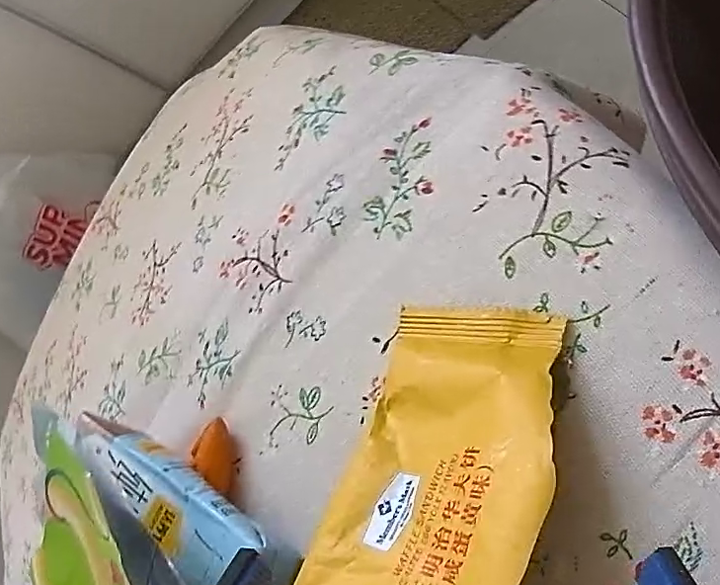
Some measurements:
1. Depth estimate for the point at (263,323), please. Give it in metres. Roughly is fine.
~0.26 m
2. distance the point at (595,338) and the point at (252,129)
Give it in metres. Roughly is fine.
~0.23 m
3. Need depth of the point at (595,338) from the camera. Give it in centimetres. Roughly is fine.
~16 cm
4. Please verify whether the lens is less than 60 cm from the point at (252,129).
yes
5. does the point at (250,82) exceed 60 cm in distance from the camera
no
